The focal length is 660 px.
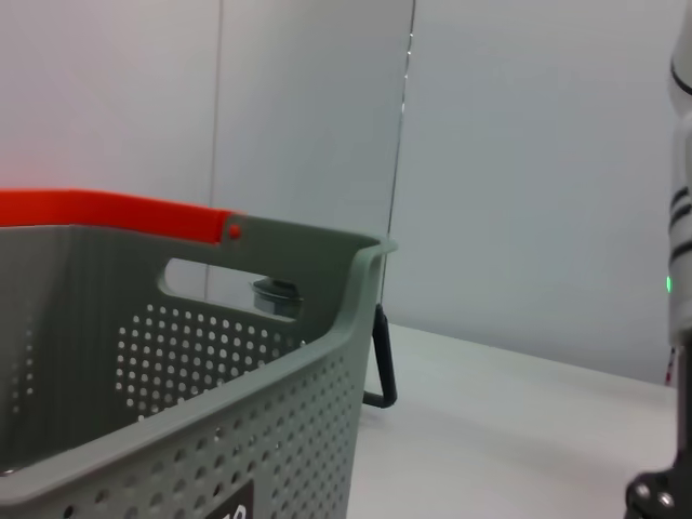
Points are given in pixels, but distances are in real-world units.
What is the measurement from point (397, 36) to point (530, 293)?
0.389 metres

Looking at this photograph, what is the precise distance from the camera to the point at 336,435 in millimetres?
329

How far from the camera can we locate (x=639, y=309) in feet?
2.770

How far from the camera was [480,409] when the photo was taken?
0.656 m

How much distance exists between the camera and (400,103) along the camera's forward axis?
924 millimetres

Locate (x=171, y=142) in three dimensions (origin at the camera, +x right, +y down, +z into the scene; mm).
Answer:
(-141, -102, 555)

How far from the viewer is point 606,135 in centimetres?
83.2

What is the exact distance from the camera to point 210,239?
43.6 cm

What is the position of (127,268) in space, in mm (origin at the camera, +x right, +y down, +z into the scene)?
(-146, 3, 456)

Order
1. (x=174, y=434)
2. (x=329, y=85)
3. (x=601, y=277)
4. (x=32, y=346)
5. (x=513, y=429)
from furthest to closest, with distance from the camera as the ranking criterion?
(x=601, y=277) > (x=329, y=85) > (x=513, y=429) > (x=32, y=346) > (x=174, y=434)

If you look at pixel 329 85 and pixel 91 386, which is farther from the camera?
pixel 329 85

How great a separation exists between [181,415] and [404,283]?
0.780 m

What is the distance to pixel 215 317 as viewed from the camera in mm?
439

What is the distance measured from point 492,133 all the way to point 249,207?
38.7 centimetres

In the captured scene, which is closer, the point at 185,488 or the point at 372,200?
the point at 185,488

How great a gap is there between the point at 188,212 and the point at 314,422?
200 millimetres

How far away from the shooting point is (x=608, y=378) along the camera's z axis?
80.0cm

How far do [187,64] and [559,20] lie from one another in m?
0.509

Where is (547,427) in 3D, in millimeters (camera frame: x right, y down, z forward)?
(198, 156, 630)

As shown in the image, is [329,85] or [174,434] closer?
[174,434]

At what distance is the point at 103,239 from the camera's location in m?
0.456

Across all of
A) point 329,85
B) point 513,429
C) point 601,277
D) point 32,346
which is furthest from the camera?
point 601,277

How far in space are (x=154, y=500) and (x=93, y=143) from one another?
350 millimetres
